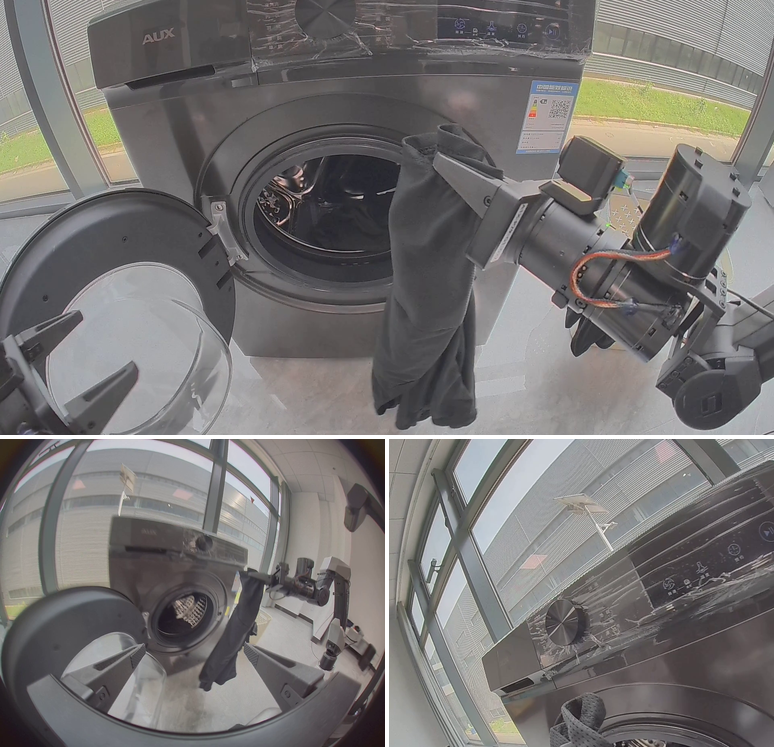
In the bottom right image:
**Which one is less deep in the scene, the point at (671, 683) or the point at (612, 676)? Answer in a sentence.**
It's the point at (671, 683).

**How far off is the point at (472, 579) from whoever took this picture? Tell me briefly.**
Estimated at 135.1 cm.

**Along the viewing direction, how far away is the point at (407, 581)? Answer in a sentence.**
The depth is 270.2 cm.

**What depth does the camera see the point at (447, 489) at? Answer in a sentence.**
It's about 164.0 cm away.

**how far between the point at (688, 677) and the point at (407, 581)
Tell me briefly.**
Straight line: 398.3 cm.

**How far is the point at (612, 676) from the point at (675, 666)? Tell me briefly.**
Around 7.8 cm, point to point.

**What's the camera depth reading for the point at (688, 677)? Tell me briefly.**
Looks like 17.8 cm.

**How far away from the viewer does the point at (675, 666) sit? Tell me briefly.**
Around 18.5 cm.

